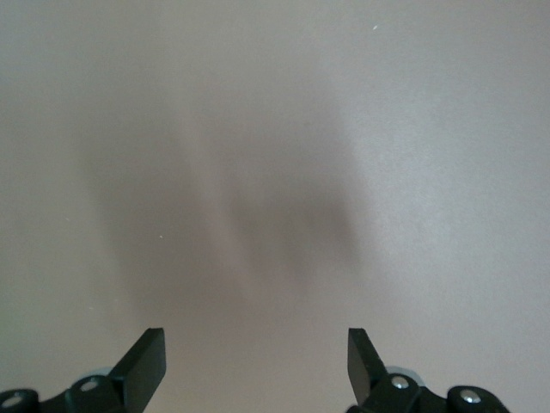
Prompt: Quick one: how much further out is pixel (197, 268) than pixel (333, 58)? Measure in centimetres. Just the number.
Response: 5.0

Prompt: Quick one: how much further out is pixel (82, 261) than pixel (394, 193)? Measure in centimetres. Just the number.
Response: 8.1

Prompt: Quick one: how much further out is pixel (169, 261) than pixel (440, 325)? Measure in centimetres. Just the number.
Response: 5.4

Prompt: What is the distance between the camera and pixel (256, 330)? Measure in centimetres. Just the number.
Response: 33.4

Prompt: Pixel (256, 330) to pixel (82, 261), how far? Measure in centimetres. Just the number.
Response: 21.3

